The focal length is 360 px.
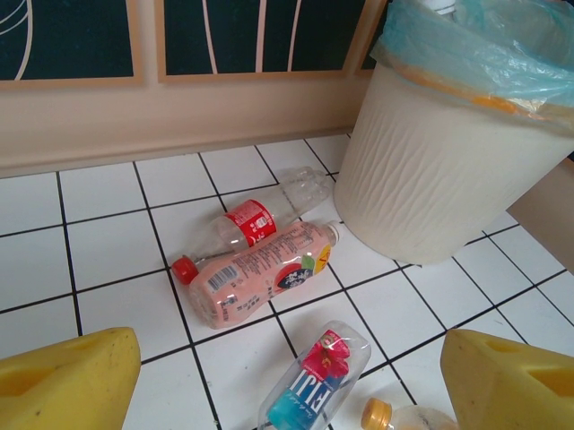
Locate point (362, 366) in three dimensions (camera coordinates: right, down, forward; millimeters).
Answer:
(76, 148, 348)

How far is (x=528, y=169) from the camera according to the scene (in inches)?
14.20

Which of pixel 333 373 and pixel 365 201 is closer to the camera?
pixel 333 373

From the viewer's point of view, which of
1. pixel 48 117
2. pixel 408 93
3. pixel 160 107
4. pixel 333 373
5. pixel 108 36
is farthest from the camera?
pixel 160 107

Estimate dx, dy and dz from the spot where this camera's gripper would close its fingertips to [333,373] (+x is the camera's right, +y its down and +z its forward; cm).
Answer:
(4.3, 11.1, 23.5)

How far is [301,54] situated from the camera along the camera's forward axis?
0.571 metres

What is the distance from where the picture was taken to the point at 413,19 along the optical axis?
33.0cm

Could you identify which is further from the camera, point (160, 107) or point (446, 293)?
point (160, 107)

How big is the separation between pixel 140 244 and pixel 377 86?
34.3 centimetres

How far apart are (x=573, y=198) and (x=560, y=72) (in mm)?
443

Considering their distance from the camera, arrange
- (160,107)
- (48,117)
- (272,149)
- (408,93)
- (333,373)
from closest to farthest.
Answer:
(333,373) < (408,93) < (48,117) < (160,107) < (272,149)

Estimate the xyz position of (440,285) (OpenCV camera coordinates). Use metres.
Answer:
(0.219, 0.096, 0.498)

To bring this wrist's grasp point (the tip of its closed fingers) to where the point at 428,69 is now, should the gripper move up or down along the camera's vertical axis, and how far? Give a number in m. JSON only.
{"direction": "up", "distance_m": 0.171}

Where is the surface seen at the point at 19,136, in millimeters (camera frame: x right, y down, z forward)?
(-356, -108, 469)

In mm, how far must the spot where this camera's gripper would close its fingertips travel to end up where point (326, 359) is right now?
266

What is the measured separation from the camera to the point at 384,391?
383 mm

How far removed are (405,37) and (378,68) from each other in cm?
6.4

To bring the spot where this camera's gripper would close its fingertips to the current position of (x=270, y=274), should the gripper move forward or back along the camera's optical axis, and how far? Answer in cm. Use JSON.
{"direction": "forward", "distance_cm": 29.2}

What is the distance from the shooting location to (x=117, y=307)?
1.253ft

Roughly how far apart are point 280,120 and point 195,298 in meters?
0.400

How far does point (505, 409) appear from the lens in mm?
68

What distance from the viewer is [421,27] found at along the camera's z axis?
322 millimetres

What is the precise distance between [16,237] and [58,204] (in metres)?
0.062

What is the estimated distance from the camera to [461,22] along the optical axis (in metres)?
0.471

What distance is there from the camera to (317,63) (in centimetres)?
59.8

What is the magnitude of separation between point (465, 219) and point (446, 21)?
0.737 feet

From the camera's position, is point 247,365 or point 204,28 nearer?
point 247,365
